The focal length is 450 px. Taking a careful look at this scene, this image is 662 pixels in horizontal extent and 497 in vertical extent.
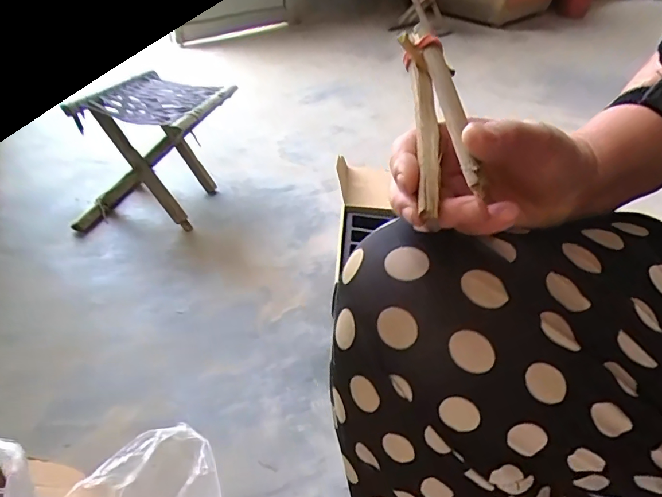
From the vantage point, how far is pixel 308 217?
1.111 meters

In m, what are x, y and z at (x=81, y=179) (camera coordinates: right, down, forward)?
(-0.691, -0.191, 1.234)

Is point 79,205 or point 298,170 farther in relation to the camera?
point 298,170

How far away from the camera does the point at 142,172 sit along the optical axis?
3.301 feet

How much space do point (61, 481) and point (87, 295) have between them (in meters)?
0.467

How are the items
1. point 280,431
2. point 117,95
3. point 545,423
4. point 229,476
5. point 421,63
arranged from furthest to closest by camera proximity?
point 117,95 → point 280,431 → point 229,476 → point 421,63 → point 545,423

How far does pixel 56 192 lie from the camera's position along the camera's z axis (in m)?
1.191

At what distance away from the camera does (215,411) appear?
26.07 inches

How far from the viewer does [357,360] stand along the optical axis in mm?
266

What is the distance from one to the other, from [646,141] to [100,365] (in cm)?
75.7

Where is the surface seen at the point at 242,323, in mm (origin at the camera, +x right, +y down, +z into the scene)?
(-161, 137, 813)

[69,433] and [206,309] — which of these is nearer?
[69,433]

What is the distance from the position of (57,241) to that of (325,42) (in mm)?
1909

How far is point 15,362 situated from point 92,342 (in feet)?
0.382

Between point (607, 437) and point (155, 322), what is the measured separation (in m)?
0.723

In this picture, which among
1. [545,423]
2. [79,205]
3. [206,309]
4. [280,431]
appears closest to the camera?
[545,423]

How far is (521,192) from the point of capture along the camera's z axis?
254 mm

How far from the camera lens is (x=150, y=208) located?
107.3 cm

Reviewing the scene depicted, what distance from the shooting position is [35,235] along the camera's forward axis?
1039mm

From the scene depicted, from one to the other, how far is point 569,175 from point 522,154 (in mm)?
48

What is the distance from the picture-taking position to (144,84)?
1077 millimetres

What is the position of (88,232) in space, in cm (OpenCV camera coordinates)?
(-55.1, -3.7, 101.4)
